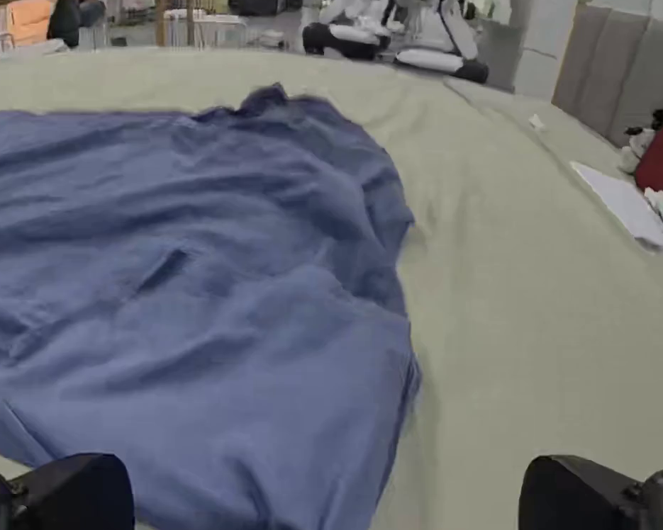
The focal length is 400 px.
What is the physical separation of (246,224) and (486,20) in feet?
11.754

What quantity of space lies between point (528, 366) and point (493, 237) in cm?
15.1

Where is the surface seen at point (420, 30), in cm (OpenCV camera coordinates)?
(81.7, -216.6, 326.6)

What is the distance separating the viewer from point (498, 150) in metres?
0.563

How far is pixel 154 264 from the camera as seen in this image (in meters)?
0.244

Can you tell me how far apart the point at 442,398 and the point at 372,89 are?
0.682m

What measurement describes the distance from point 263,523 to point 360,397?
74 millimetres

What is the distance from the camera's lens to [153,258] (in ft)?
0.817

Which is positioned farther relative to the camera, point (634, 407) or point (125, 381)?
point (634, 407)

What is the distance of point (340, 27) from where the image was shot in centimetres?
327.4

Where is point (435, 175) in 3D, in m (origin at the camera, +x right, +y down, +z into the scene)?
(0.118, -0.102, 0.444)

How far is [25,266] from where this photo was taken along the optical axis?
22.5 cm

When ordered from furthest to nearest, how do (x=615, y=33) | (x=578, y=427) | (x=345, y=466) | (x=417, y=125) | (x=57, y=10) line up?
(x=57, y=10), (x=615, y=33), (x=417, y=125), (x=578, y=427), (x=345, y=466)

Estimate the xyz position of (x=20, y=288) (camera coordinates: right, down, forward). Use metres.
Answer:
(-0.201, 0.015, 0.210)

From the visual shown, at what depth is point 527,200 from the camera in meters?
0.434

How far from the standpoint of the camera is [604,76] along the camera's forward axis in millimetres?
797

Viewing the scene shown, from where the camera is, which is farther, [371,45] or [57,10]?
[371,45]

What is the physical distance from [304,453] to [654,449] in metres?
0.227

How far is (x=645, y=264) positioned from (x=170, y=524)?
0.491 m

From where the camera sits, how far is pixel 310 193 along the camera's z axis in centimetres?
31.5

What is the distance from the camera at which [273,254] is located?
27.0 centimetres

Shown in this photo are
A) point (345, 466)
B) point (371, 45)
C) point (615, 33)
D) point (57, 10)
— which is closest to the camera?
point (345, 466)

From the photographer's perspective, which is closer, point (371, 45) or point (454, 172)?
point (454, 172)
